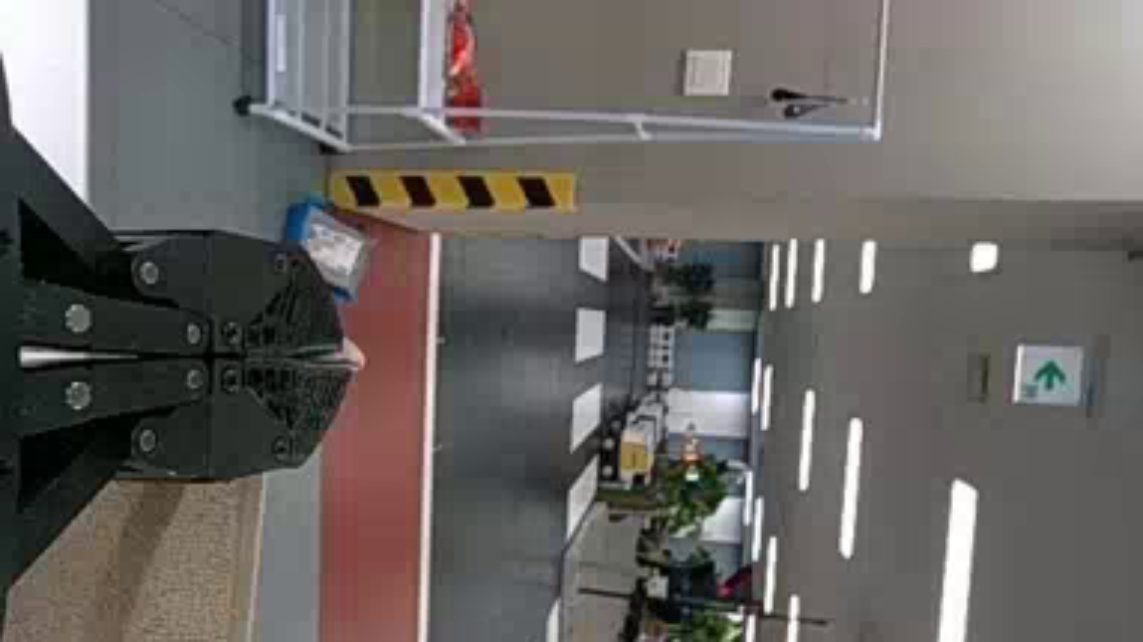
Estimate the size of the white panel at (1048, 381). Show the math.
Real span ~ 23.1 cm
Edges: (1048, 344), (1048, 404)
Span in pixels = 404 - 344 = 60 px
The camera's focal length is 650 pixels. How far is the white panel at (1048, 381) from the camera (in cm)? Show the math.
Depth = focal length * real span / span in pixels = 650 * 23.1 / 60 = 250.3 cm
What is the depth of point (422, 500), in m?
2.980
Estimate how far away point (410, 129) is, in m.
1.946
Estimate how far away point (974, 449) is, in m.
3.492
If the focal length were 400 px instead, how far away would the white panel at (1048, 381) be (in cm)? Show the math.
Depth = focal length * real span / span in pixels = 400 * 23.1 / 60 = 154.0 cm
